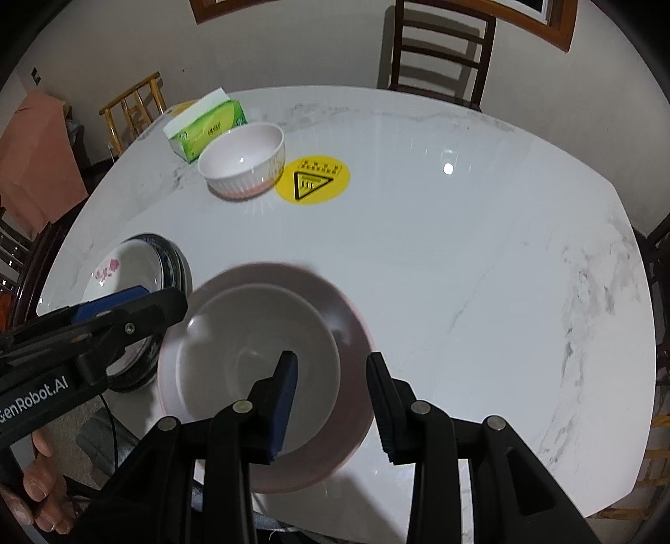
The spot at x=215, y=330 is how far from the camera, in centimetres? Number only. 17.4
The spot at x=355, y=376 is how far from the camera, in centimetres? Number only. 13.9
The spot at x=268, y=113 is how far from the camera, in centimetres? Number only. 40.4
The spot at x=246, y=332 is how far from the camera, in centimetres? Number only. 17.7
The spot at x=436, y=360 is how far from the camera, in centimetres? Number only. 21.3
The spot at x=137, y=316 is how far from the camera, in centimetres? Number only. 8.9
